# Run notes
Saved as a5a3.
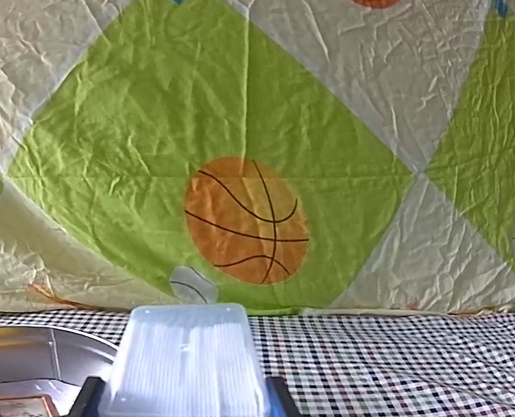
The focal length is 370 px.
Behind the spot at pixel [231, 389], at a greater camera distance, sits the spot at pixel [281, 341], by 30.6 cm.
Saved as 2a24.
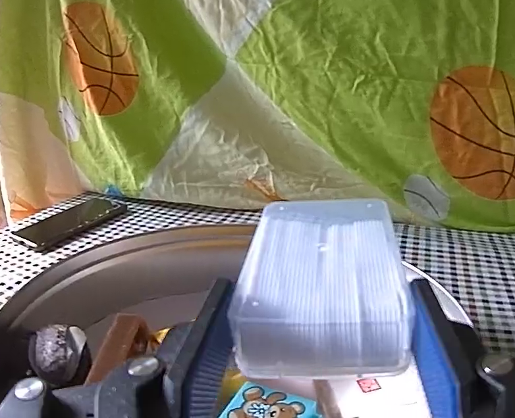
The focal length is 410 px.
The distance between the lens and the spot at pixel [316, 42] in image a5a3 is 44.7 cm.
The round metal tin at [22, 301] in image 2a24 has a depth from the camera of 21.4 cm.
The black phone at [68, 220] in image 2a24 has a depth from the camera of 48.0 cm.
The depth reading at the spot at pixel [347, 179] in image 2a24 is 49.0 cm.
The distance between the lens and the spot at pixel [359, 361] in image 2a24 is 10.4 cm.
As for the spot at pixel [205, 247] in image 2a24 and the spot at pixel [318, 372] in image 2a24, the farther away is the spot at pixel [205, 247] in image 2a24.
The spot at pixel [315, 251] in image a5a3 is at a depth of 47.2 cm.
